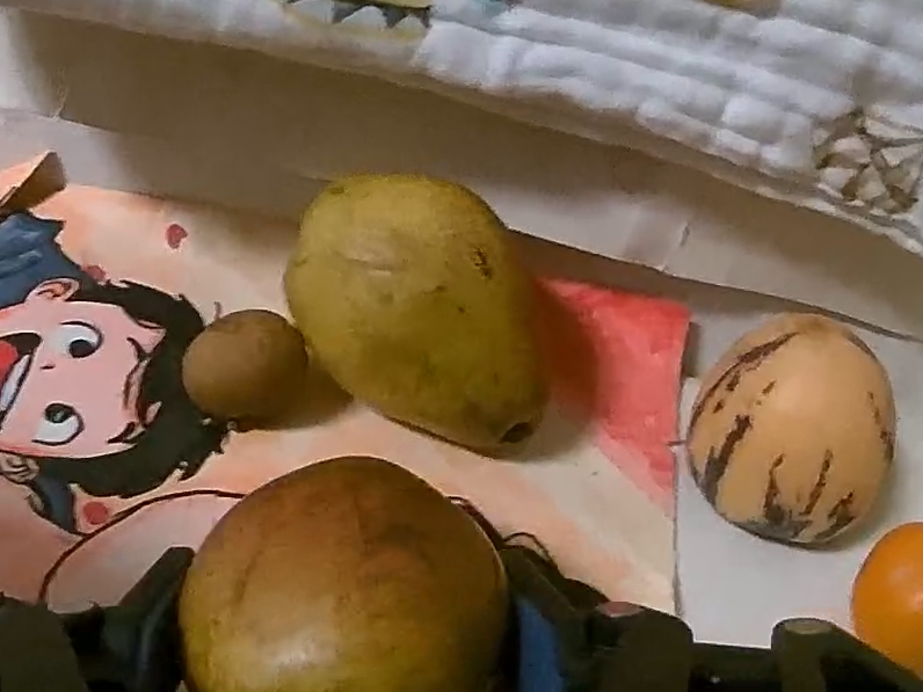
Input: From this photo, how wide is the small kiwi at (x=241, y=370)?
[a] 5.4 cm
[b] 3.0 cm
Output: b
Input: Distance of the small kiwi at (x=241, y=370) from the lens?
[a] 37.1 cm
[b] 20.1 cm
Output: b
